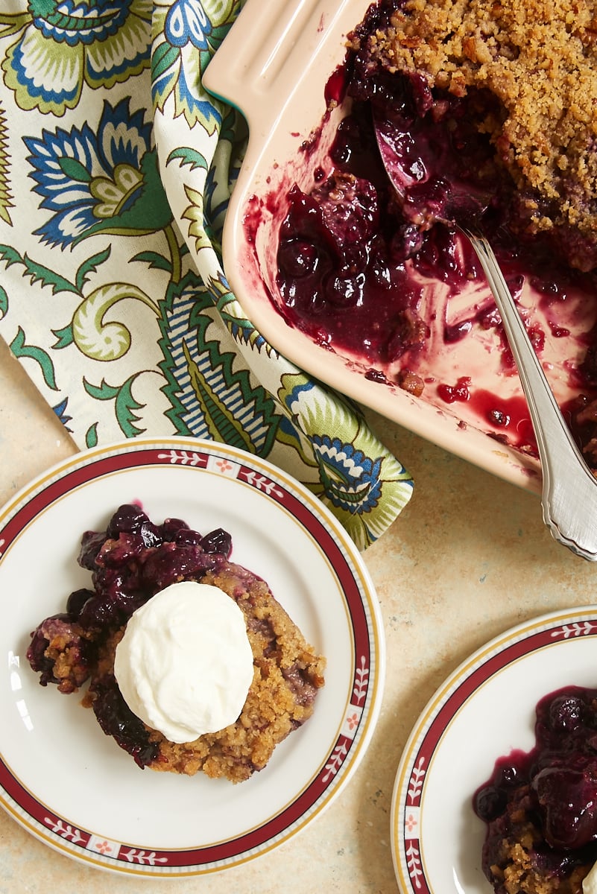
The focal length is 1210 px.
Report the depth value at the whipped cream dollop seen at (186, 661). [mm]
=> Close to 487 mm.
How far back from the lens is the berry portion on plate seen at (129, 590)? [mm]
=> It's 509 mm away.
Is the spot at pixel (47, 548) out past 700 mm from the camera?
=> No.
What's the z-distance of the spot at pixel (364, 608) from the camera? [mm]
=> I'd say 516 mm.
